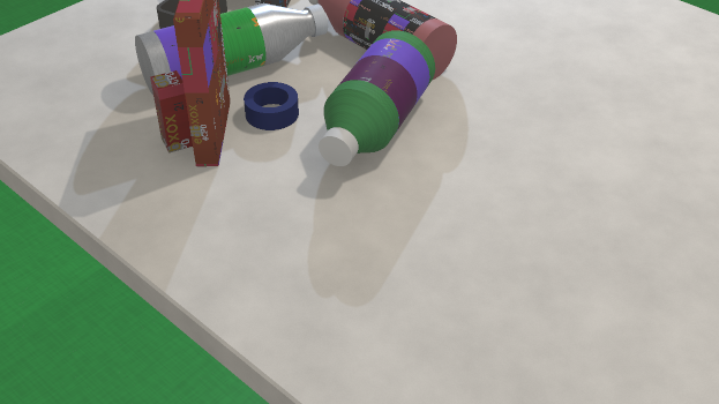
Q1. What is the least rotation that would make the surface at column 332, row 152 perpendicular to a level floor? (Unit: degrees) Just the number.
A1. 0

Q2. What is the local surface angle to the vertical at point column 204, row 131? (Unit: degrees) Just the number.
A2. 0

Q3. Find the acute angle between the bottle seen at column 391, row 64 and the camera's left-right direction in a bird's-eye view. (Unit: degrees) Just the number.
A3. 66

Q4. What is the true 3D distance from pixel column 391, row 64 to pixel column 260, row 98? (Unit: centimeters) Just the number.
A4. 13

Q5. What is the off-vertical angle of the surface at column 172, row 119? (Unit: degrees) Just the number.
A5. 0

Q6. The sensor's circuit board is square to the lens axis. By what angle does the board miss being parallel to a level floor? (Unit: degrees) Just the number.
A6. 48

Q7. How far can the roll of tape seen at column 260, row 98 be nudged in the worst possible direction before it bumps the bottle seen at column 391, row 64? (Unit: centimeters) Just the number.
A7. 4

